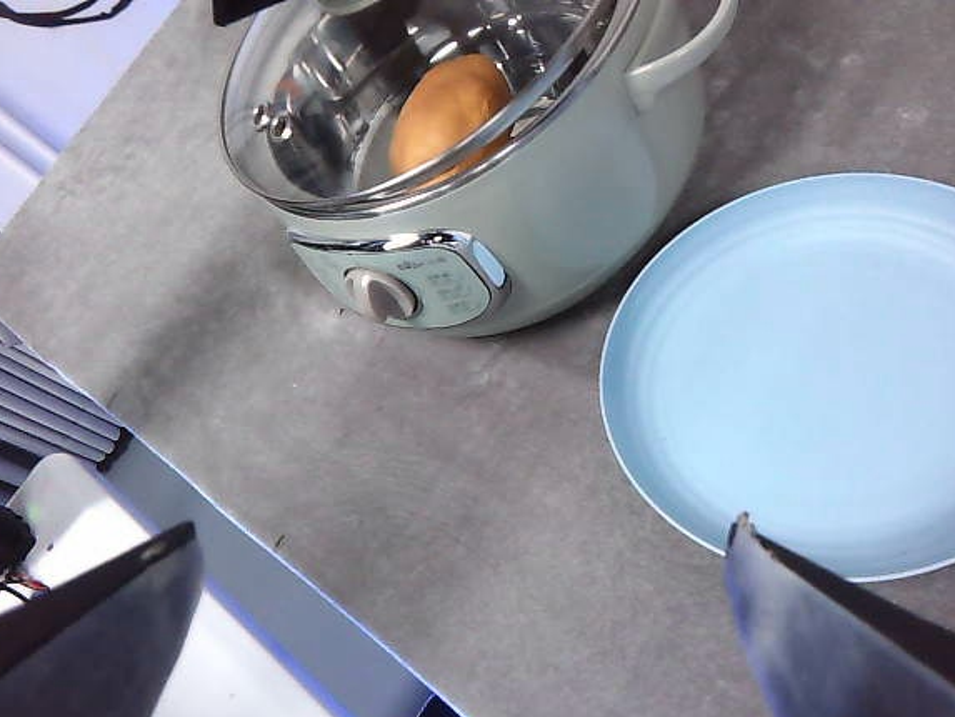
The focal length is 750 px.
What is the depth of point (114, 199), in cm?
70.0
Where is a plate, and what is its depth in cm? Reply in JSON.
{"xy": [795, 350], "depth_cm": 36.4}
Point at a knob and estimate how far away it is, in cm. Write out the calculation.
Position in the image: (380, 295)
Endpoints: (345, 279), (414, 314)
Size in pixels = sqrt((414 - 345)^2 + (314 - 279)^2) = 77 px
Real size: about 3.9 cm
Distance from the camera = focal length * real size / size in pixels = 750 * 3.9 / 77 = 38.0 cm
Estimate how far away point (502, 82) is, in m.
0.40
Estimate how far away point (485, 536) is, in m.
0.40
